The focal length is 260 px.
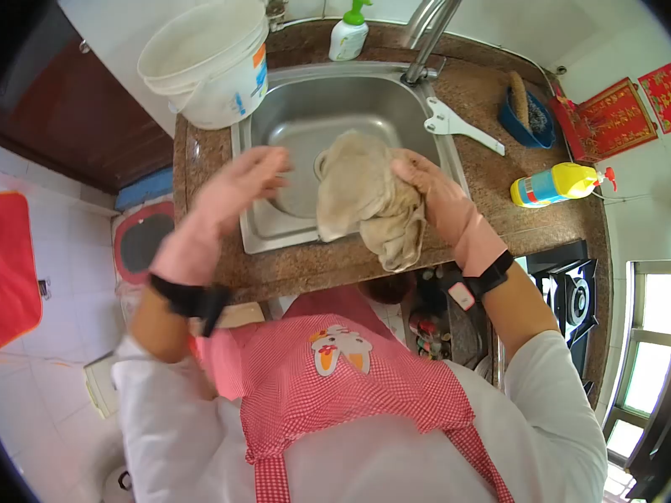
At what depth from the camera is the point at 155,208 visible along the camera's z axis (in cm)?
113.0

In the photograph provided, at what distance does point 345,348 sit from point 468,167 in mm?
467

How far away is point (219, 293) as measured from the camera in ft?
0.970

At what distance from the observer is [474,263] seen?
0.284 meters

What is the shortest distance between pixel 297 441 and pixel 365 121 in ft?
2.213

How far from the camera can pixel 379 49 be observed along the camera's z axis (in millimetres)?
478

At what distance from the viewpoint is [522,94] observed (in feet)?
1.364

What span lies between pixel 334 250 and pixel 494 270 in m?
0.262

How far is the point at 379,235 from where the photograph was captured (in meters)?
0.326

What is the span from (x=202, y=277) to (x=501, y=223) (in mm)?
582

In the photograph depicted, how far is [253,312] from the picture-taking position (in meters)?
1.014

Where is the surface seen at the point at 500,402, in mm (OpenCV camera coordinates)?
(157, 143, 175)

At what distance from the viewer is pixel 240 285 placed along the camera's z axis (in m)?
0.418

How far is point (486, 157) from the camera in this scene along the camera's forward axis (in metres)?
0.491

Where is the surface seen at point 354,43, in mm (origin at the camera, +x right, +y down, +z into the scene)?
(34, -447, 415)

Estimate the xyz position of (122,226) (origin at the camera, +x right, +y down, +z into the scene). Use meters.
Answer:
(-1.259, -0.164, 1.117)

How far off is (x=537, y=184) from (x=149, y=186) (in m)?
1.662

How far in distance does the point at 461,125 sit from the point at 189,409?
26.34 inches
